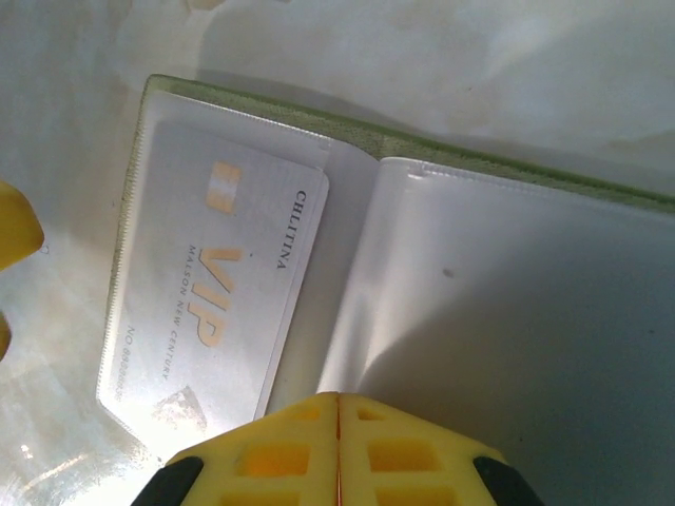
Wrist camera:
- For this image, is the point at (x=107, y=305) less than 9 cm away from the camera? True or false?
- False
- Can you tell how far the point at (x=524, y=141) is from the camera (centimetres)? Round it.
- 8 cm
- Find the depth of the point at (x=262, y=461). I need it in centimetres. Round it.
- 7 cm
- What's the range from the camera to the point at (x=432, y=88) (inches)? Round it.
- 3 in
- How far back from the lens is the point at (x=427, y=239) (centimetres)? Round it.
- 8 cm
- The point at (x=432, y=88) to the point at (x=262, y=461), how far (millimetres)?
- 79 mm
